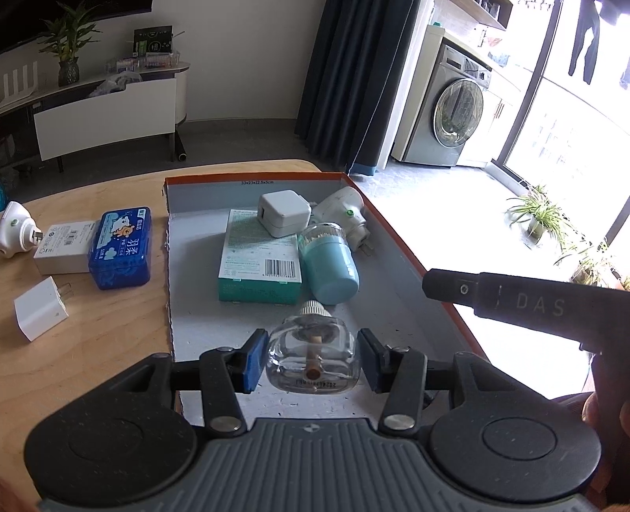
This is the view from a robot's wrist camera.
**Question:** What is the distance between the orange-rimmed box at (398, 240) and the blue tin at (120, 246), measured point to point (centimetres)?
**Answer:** about 27.3 centimetres

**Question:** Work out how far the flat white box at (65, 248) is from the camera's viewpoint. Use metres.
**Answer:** about 0.217 metres

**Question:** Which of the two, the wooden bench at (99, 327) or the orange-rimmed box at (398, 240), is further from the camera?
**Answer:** the orange-rimmed box

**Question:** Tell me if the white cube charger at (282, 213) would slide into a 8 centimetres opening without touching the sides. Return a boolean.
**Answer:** true

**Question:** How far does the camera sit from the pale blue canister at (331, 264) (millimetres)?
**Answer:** about 253 millimetres

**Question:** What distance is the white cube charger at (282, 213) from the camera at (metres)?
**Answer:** about 0.259 metres

